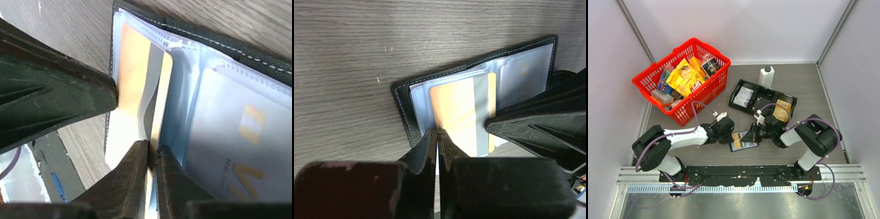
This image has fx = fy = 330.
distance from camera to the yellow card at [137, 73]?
15.8 cm
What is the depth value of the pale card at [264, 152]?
10.3 cm
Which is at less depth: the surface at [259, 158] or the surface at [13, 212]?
the surface at [13, 212]
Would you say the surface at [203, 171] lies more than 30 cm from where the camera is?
no
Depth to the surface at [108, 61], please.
20.6 cm
